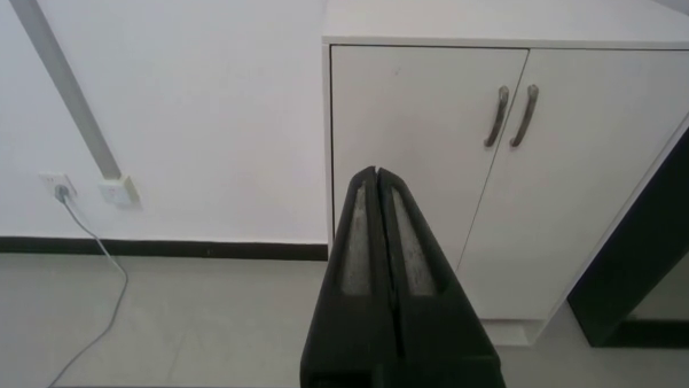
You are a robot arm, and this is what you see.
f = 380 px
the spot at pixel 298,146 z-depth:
96.4 cm.
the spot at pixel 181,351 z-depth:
102.6 cm.
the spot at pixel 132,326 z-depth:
107.4 cm.
